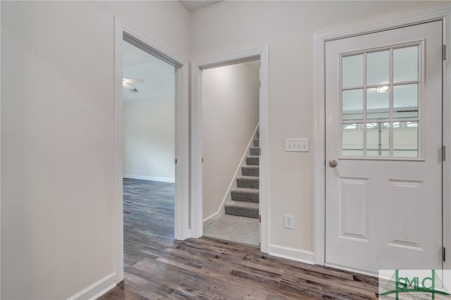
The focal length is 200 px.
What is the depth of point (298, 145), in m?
2.031
